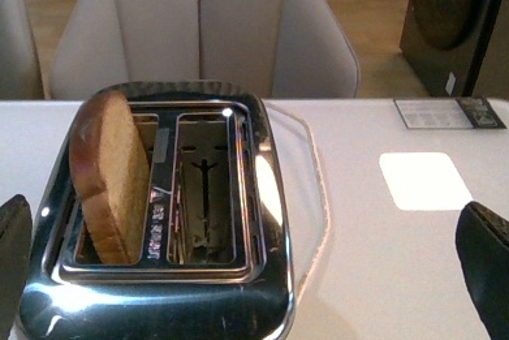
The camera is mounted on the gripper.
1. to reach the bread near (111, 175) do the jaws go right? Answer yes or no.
No.
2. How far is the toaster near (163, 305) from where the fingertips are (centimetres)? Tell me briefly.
18.4cm.
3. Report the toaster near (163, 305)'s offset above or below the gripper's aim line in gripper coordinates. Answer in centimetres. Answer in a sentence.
You'd move 15.2cm down.
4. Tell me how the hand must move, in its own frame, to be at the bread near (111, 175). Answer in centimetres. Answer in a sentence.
Move the gripper 6.3cm left, 12.8cm down and 17.5cm forward.
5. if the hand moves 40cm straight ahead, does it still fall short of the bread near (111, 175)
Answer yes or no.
No.
